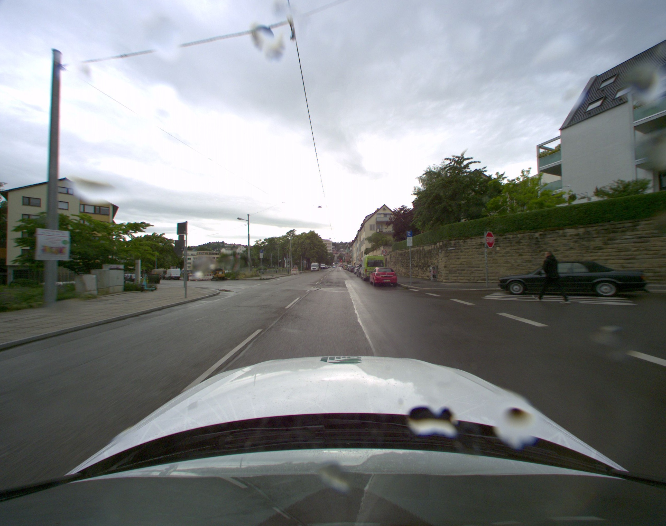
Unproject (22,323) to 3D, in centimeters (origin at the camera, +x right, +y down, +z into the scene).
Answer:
(-866, 169, 684)

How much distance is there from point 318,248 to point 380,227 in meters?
21.6

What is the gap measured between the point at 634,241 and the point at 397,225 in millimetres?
22803

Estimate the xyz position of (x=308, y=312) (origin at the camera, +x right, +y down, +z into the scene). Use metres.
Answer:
(-0.93, 1.61, 7.98)

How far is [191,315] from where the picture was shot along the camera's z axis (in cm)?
805

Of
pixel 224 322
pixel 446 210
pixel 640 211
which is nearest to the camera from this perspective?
pixel 224 322

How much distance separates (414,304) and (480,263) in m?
9.70

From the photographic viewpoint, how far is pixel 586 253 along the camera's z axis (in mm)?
12641

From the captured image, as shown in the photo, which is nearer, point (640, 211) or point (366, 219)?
point (640, 211)

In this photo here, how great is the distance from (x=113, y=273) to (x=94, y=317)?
8.24 m

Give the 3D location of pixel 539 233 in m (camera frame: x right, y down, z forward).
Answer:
(11.35, -1.56, 14.04)

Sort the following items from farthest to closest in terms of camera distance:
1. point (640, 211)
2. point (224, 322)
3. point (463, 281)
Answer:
point (463, 281) → point (640, 211) → point (224, 322)

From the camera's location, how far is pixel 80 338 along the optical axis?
18.6ft

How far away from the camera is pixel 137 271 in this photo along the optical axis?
1687 cm

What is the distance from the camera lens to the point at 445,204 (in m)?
18.4

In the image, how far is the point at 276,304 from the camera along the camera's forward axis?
31.6 ft

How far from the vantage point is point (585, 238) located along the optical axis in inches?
501

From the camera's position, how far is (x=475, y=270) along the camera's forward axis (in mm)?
16232

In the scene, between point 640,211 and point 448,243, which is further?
point 448,243

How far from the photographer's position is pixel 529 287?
33.8 ft

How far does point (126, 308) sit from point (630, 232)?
21.8m

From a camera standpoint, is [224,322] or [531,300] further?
[531,300]

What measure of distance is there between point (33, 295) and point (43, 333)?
6.46 meters
